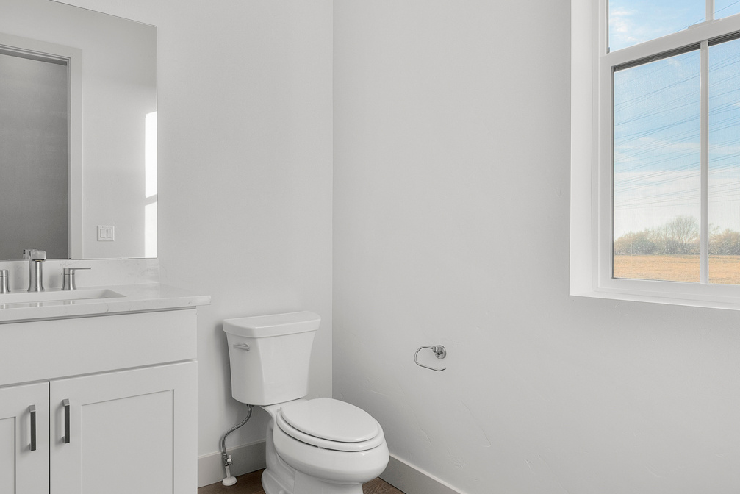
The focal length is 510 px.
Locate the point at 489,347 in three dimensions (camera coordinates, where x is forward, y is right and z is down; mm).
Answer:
(1799, 395, 341)

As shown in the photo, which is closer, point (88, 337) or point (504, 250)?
point (88, 337)

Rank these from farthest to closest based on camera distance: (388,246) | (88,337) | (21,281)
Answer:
(388,246)
(21,281)
(88,337)

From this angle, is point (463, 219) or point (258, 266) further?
point (258, 266)

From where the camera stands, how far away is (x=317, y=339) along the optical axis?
7.93 ft

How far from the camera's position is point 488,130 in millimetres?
1802

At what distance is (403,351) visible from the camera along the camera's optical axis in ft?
6.92

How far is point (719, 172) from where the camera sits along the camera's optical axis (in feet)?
4.64

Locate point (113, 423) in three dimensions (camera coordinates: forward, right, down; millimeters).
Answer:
(1332, -715, 492)

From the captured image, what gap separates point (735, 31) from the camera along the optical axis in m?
1.38

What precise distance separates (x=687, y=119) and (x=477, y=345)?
0.90 m

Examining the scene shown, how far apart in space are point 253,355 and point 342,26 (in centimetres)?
157

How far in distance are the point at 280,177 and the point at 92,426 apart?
1328 mm

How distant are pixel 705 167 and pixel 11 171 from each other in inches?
82.1

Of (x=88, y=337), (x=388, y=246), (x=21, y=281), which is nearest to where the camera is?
(x=88, y=337)

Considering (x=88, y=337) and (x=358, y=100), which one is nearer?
(x=88, y=337)

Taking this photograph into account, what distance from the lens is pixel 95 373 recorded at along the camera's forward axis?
1300 mm

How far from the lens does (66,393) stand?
125cm

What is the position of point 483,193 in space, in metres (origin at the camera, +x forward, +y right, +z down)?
(1.82, 0.38, -0.18)

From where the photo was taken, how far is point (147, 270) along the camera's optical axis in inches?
74.0

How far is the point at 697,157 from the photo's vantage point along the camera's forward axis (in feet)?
4.78

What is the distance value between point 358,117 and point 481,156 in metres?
0.73

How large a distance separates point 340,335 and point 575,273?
3.84ft
